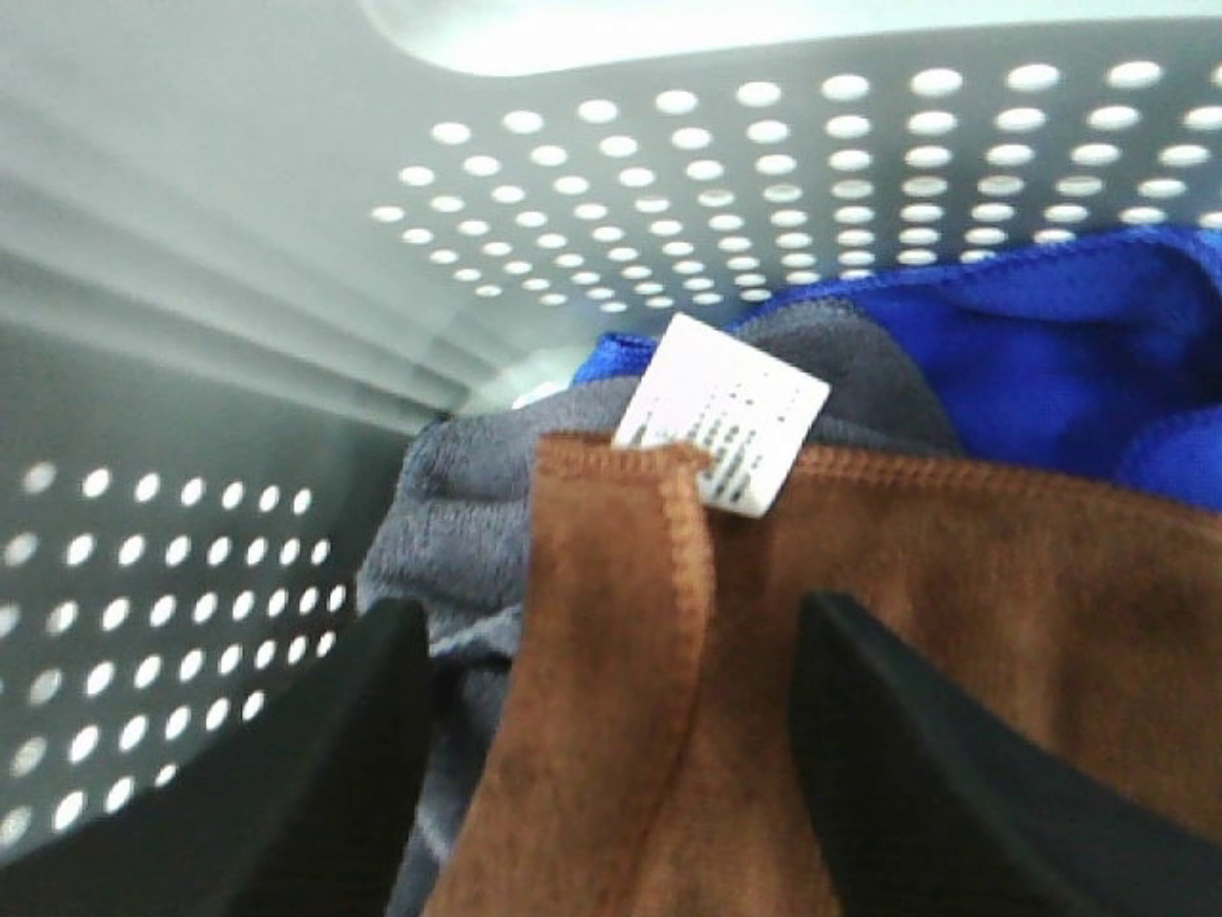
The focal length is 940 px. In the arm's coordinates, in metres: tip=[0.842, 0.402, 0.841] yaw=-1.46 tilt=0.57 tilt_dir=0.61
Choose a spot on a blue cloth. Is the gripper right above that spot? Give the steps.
Blue cloth: at (1070, 352)
Where the gripper would land: (621, 657)
Offset right in the image ≈ 0.066 m
Offset up in the image ≈ 0.048 m
Image right, in the arm's axes = (cos(yaw), sin(yaw)) = (cos(-1.46), sin(-1.46)) = (0.111, -0.994)
Image up, in the arm's axes = (-sin(yaw), cos(yaw)) = (0.994, 0.111)
Move = offset right * image right + offset up * image up = 0.066 * (0.111, -0.994) + 0.048 * (0.994, 0.111) = (0.055, -0.060) m
New position = tip + move = (0.842, 0.402) + (0.055, -0.060) = (0.897, 0.342) m
Distance to move = sqrt(0.055^2 + (-0.060)^2) = 0.081 m
Lined up (within 0.02 m)? 0.081 >= 0.02, so no
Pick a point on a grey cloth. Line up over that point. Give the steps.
Grey cloth: at (449, 526)
Where the gripper would land: (621, 657)
Offset right in the image ≈ -0.045 m
Offset up in the image ≈ 0.018 m
Image right, in the arm's axes = (cos(yaw), sin(yaw)) = (cos(-1.46), sin(-1.46)) = (0.111, -0.994)
Image up, in the arm's axes = (-sin(yaw), cos(yaw)) = (0.994, 0.111)
Move = offset right * image right + offset up * image up = -0.045 * (0.111, -0.994) + 0.018 * (0.994, 0.111) = (0.013, 0.047) m
New position = tip + move = (0.842, 0.402) + (0.013, 0.047) = (0.855, 0.449) m
Distance to move = sqrt(0.013^2 + 0.047^2) = 0.049 m
Already lined up (within 0.02 m)? 0.049 >= 0.02, so no
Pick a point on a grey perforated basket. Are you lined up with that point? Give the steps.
Grey perforated basket: at (802, 155)
Where the gripper would land: (621, 657)
Offset right in the image ≈ 0.026 m
Offset up in the image ≈ 0.070 m
Image right, in the arm's axes = (cos(yaw), sin(yaw)) = (cos(-1.46), sin(-1.46)) = (0.111, -0.994)
Image up, in the arm's axes = (-sin(yaw), cos(yaw)) = (0.994, 0.111)
Move = offset right * image right + offset up * image up = 0.026 * (0.111, -0.994) + 0.070 * (0.994, 0.111) = (0.072, -0.018) m
New position = tip + move = (0.842, 0.402) + (0.072, -0.018) = (0.914, 0.384) m
Distance to move = sqrt(0.072^2 + (-0.018)^2) = 0.074 m
Lined up (within 0.02 m)? 0.074 >= 0.02, so no
